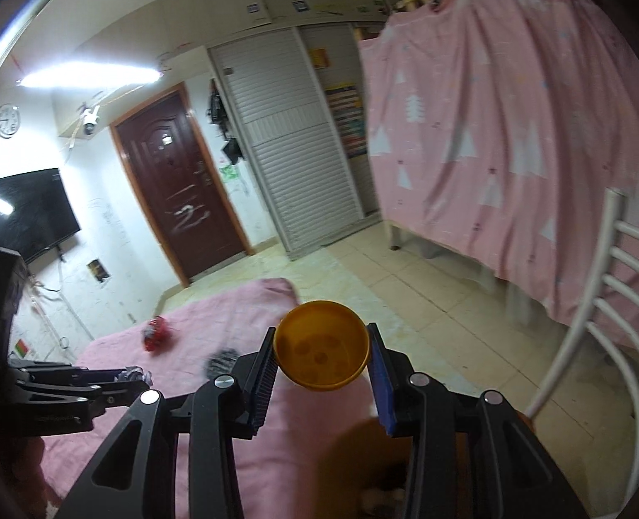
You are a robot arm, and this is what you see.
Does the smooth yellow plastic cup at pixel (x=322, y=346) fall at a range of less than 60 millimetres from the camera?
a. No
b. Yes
a
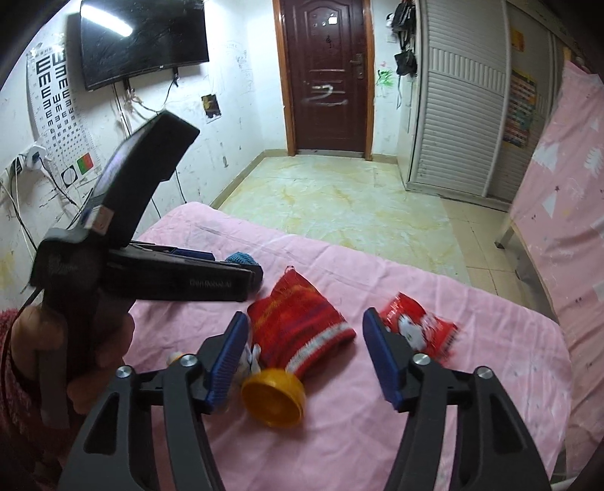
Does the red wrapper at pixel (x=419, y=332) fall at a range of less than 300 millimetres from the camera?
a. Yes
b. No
a
